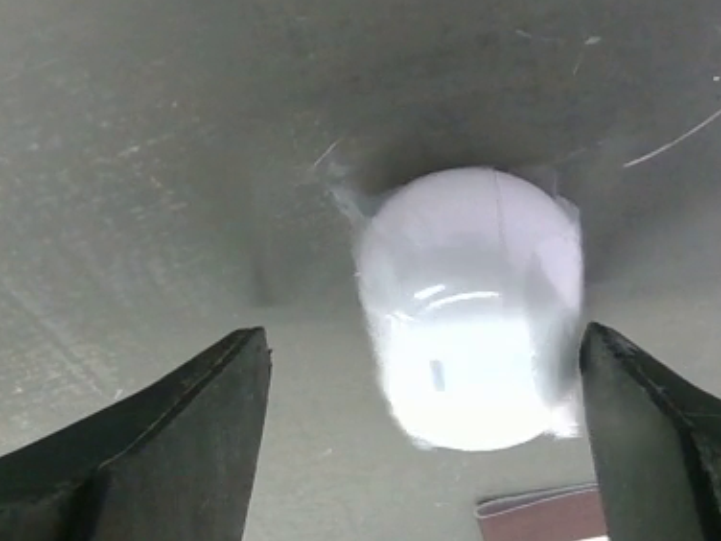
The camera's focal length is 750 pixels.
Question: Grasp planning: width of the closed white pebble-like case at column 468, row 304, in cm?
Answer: 4 cm.

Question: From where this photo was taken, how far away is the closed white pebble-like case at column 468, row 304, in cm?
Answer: 12 cm.

